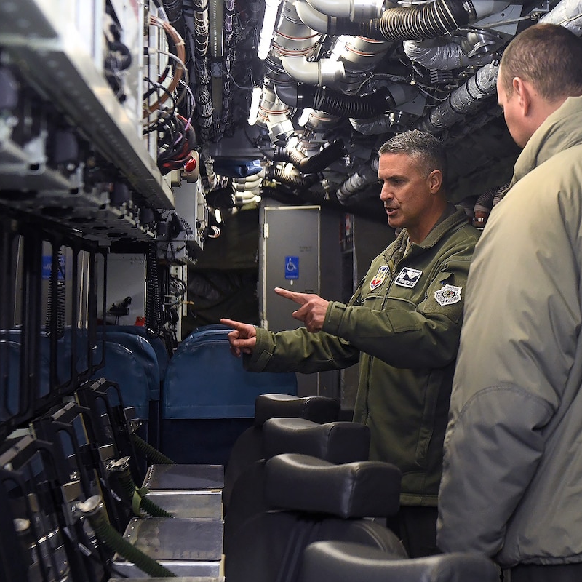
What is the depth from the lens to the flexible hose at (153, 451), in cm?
327.7
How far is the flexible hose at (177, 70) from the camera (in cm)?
218.0
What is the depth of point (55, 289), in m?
2.188
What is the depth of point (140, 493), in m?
2.596
